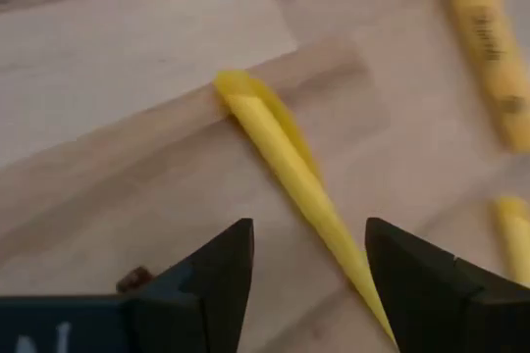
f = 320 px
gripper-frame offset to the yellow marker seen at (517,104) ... 0.103m to the right; 0.038m up; 0.059m forward.
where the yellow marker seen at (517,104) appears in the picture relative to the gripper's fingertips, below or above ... Above.
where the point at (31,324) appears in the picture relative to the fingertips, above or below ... Below.
